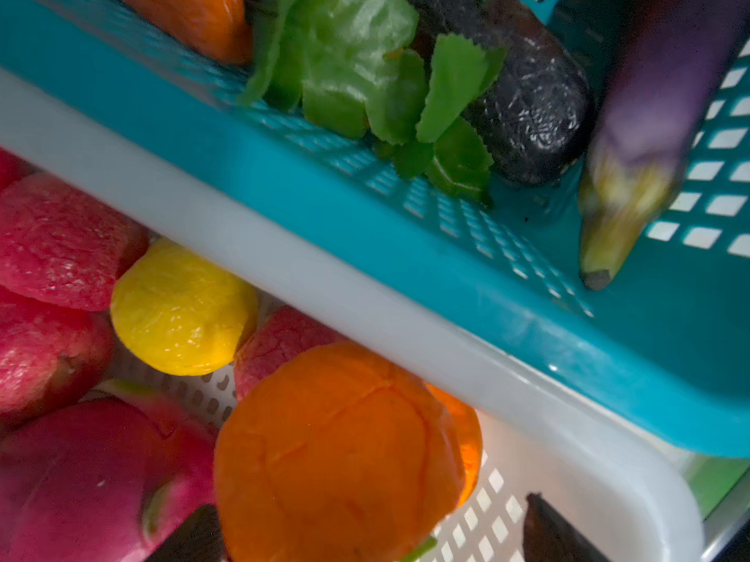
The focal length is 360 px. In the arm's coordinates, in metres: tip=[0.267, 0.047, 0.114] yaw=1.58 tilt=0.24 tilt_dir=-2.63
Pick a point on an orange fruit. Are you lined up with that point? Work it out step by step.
Orange fruit: pixel (333, 473)
Where the gripper would land: (362, 519)
Offset right in the picture ≈ -0.005 m
Offset up in the picture ≈ 0.023 m
Picture right, in the arm's axes = (cos(yaw), sin(yaw)) = (cos(1.58), sin(1.58)) = (-0.009, 1.000)
Picture up, in the arm's axes = (-sin(yaw), cos(yaw)) = (-1.000, -0.009)
Move = offset right × picture right + offset up × picture up = -0.005 × (-0.009, 1.000) + 0.023 × (-1.000, -0.009) = (-0.023, -0.005) m
Goal = tip + move = (0.267, 0.047) + (-0.023, -0.005) = (0.244, 0.042) m
Distance to move = √((-0.023)² + (-0.005)²) = 0.024 m
Lined up (within 0.02 m)? 0.024 ≥ 0.02, so no
